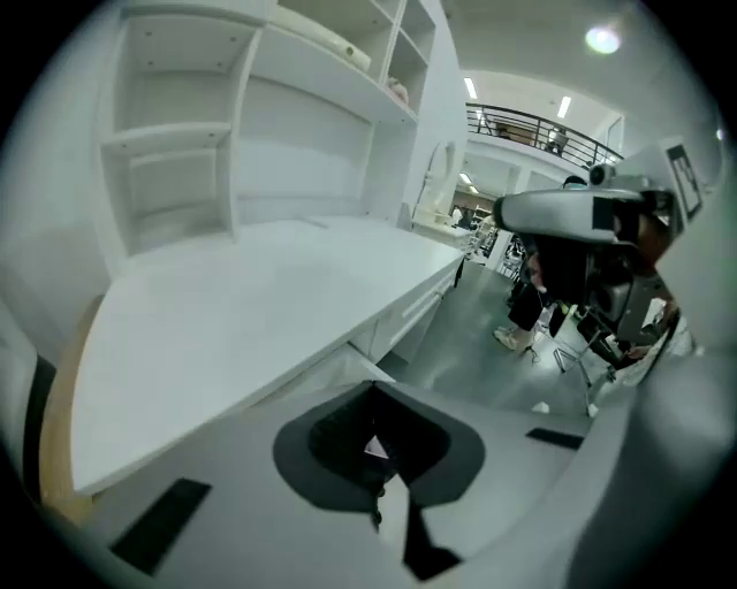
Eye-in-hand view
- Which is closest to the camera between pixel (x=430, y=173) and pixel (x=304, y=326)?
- Pixel (x=304, y=326).
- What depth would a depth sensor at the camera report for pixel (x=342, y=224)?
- Around 64.0cm.
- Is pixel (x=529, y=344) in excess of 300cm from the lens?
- No.
